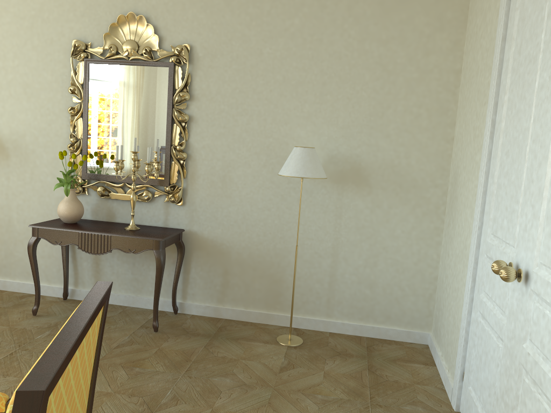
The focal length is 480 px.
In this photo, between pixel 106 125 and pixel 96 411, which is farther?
pixel 106 125

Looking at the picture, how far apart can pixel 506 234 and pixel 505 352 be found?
0.56 m

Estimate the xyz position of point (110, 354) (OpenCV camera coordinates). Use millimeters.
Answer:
(-1172, 1046, 3380)

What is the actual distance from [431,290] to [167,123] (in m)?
2.61

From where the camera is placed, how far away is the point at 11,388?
112 inches

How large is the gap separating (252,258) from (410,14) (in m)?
2.36

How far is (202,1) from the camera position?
3958 mm

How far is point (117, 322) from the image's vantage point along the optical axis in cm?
395

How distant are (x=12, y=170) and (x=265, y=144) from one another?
2389 mm

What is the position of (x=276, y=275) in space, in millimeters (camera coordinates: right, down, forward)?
(12, 592, 4118)

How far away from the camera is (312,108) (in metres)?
3.91

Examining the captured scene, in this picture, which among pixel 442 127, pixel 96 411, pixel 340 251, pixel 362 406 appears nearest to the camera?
pixel 96 411

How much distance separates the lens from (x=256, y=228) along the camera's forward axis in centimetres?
410

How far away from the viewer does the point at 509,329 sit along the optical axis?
2.20 meters

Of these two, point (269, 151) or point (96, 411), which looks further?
point (269, 151)

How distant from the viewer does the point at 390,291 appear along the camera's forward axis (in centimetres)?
397

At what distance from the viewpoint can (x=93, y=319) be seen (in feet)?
4.03

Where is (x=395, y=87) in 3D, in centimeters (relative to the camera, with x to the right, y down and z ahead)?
(95, -95, 379)

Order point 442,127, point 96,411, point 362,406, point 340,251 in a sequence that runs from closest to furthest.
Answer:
1. point 96,411
2. point 362,406
3. point 442,127
4. point 340,251

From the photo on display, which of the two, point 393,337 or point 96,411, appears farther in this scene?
point 393,337

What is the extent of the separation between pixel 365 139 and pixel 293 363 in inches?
72.0

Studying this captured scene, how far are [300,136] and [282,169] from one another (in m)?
0.48

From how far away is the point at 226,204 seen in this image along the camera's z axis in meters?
4.12
